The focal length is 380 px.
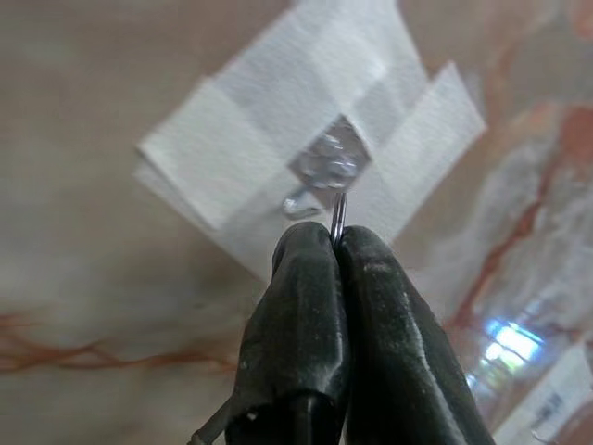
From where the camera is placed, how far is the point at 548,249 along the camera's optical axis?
204mm

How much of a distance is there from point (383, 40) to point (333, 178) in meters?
0.047

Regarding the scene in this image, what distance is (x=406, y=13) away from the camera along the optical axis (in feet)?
0.391

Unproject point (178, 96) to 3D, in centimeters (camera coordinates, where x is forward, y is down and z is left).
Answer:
(10.1, -3.3, 3.2)

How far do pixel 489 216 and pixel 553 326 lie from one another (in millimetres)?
127

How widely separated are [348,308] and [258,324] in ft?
0.054

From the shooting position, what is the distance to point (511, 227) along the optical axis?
18.2 cm

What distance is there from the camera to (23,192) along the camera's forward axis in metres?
0.092

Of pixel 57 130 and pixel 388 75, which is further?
pixel 388 75

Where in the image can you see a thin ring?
(338,216)

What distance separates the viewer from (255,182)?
0.118 metres

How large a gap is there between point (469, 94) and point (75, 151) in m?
0.134

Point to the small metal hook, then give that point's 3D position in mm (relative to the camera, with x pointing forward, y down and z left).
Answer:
[298,207], at (128, -4, -1)

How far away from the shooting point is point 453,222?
16.3cm

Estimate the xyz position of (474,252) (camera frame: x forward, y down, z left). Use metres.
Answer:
(0.177, 0.016, -0.086)

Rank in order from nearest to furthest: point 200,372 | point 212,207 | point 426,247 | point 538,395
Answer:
point 212,207 < point 200,372 < point 426,247 < point 538,395

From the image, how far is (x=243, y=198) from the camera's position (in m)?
0.118

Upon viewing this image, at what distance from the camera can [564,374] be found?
27.9cm

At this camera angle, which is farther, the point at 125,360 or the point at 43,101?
the point at 125,360
